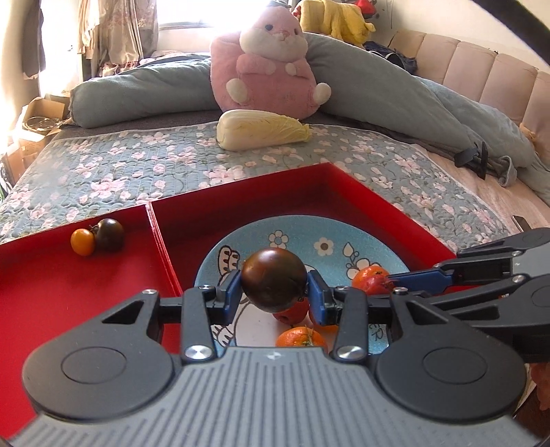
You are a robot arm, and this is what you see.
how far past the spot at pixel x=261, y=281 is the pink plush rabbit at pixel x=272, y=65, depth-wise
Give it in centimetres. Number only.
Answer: 43.4
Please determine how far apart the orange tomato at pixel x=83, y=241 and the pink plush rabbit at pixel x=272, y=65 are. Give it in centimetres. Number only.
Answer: 57.1
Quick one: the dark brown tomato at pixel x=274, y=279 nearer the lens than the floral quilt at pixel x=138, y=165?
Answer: yes
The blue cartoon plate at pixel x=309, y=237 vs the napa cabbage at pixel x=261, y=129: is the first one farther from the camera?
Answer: no
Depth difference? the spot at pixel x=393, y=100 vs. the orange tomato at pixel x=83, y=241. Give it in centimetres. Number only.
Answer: 45.9
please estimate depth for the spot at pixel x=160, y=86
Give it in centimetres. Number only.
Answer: 60.0
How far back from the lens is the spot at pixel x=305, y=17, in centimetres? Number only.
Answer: 132.4
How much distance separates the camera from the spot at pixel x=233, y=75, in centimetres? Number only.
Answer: 56.7
